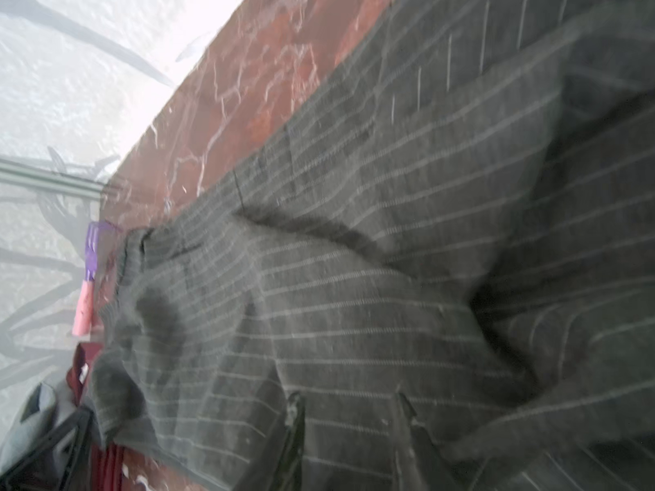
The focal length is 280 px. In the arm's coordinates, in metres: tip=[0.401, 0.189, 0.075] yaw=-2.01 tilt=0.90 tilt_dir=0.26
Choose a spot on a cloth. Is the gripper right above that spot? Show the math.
Cloth: pixel (474, 242)
Spot straight below the gripper: (371, 390)
Offset right in the picture: about 0.039 m
Offset up in the picture: about 0.054 m
Picture right, in the arm's axes = (cos(yaw), sin(yaw)) = (cos(-2.01), sin(-2.01)) = (-0.425, -0.905)
Picture up, in the arm's axes = (-sin(yaw), cos(yaw)) = (0.905, -0.425)
Move = offset right * picture right + offset up * picture up = 0.039 * (-0.425, -0.905) + 0.054 * (0.905, -0.425) = (0.032, -0.058) m
Goal = tip + move = (0.401, 0.189) + (0.032, -0.058) = (0.433, 0.131) m
Length of the move = sqrt(0.032^2 + (-0.058)^2) = 0.066 m
Lined up (within 0.02 m)? 0.066 >= 0.02, so no
